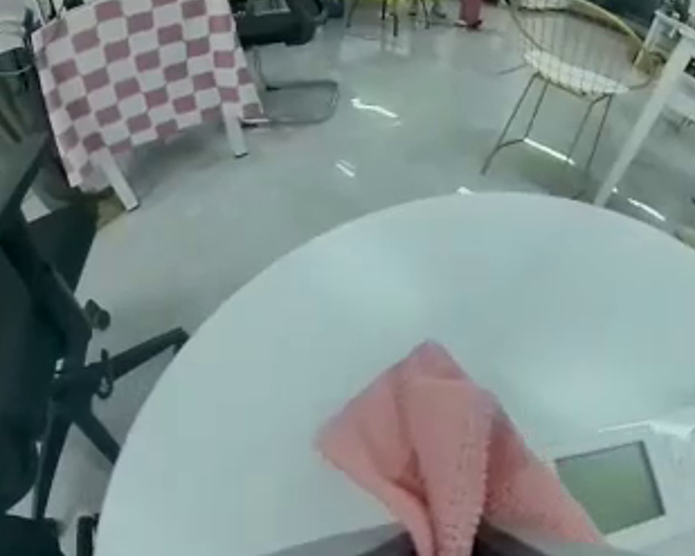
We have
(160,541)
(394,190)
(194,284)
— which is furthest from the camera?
(394,190)

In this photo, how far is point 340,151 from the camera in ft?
4.94

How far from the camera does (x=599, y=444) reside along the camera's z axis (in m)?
0.10

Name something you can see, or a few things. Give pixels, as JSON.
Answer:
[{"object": "red-and-white checked tablecloth", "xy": [149, 57]}, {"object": "pink textured cloth", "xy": [446, 464]}]

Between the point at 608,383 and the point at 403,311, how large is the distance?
11.8cm

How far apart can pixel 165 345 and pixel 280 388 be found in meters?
0.79

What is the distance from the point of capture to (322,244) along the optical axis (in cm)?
20.9

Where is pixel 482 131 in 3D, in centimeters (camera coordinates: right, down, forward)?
(62.8, -76.0, 161.6)

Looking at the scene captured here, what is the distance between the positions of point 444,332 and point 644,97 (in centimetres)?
332.2

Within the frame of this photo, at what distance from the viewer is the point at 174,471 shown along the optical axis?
0.13 m

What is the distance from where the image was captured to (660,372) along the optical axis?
13.6 centimetres

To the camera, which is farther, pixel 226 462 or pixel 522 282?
pixel 522 282

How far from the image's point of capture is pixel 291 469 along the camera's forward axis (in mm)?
128

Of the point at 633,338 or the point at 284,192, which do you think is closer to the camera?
the point at 633,338

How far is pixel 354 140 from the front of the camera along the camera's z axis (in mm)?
1566

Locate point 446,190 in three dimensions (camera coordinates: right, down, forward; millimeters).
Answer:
(368, -352, 1307)

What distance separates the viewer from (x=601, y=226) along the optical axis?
21.5 centimetres
